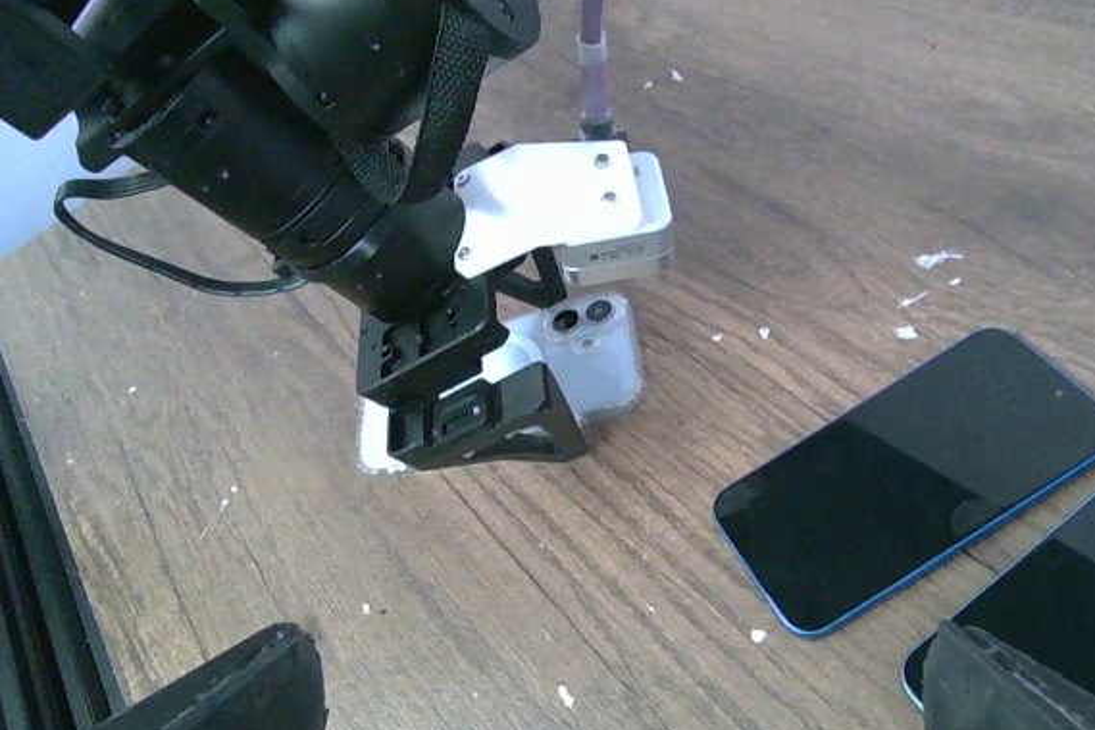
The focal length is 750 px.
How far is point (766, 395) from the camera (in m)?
0.340
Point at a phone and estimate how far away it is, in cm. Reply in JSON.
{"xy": [916, 472], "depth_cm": 29.2}
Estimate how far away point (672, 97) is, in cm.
48.5
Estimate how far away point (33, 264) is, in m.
0.609
